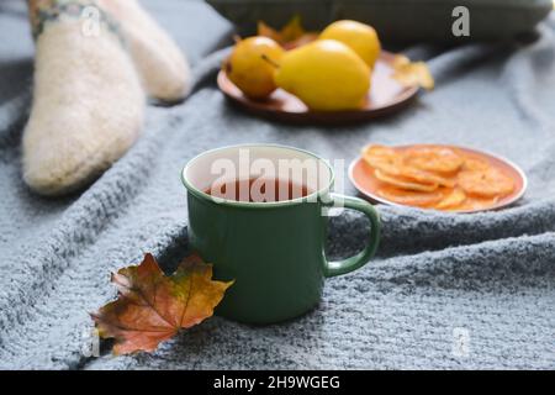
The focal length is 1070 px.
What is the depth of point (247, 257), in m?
0.608
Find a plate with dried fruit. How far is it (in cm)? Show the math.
Location: (437, 178)
Endpoints: (349, 170), (526, 184)
Size in the image = √((526 - 349)² + (184 - 170)²) = 178 px
Actual size ≈ 13.0 cm
Distance from the camera = focal length · actual size / size in the image = 1070 · 13.0 / 178 = 78.1 cm
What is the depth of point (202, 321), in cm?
62.5
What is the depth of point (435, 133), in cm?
91.9
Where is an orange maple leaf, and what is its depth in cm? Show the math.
Location: (158, 304)
Endpoints: (98, 330), (232, 282)
Size in the image = √((232 - 98)² + (330 - 282)²) = 142 px
Actual size ≈ 8.2 cm
Distance from the camera = focal length · actual size / size in the image = 1070 · 8.2 / 142 = 61.8 cm
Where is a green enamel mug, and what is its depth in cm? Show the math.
Location: (268, 231)
Endpoints: (216, 149), (315, 305)
Size in the image = √((315 - 216)² + (305 - 149)²) = 185 px
Actual size ≈ 10.6 cm
Distance from the camera = focal length · actual size / size in the image = 1070 · 10.6 / 185 = 61.3 cm
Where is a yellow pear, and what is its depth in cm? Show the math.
Location: (324, 75)
Endpoints: (279, 64), (369, 87)
Size in the image = √((369 - 279)² + (87 - 64)²) = 93 px
Actual size ≈ 7.8 cm
Distance from the camera = focal length · actual size / size in the image = 1070 · 7.8 / 93 = 89.7 cm
